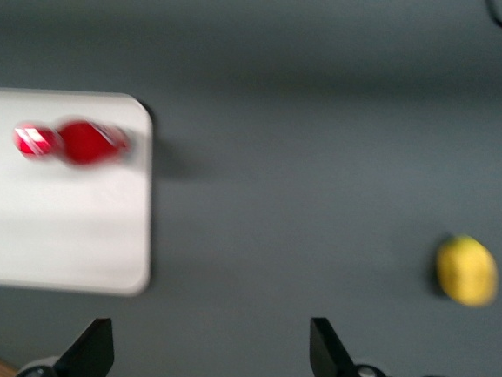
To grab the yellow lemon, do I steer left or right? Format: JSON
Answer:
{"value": "right"}
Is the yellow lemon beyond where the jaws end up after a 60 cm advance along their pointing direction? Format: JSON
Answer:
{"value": false}
